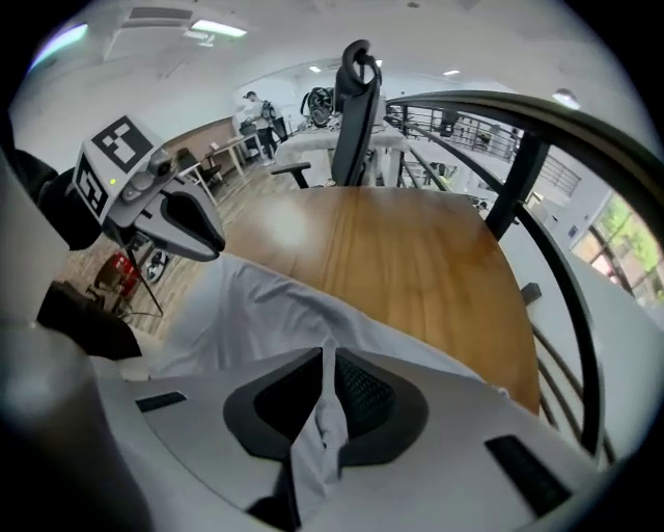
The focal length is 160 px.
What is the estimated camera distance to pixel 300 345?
0.599 ft

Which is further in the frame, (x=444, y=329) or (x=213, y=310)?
(x=213, y=310)

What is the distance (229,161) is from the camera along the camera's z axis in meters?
3.144

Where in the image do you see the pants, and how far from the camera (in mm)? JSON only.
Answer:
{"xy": [248, 311], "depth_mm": 221}

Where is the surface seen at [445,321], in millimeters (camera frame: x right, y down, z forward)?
(158, 68, 175)

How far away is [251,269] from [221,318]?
0.100 metres

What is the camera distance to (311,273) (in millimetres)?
253

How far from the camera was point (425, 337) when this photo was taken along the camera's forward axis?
17.1 centimetres

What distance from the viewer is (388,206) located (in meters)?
0.327

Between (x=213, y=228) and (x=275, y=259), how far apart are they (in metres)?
0.126

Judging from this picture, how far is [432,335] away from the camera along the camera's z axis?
170 millimetres

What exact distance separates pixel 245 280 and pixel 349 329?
0.639ft

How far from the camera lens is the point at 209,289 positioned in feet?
0.851

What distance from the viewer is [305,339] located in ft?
0.612

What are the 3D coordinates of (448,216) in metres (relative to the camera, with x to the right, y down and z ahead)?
(0.265, -0.120, 0.283)

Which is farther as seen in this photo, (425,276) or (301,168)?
(301,168)

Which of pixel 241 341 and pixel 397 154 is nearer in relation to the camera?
pixel 241 341

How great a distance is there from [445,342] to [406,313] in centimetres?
6.5
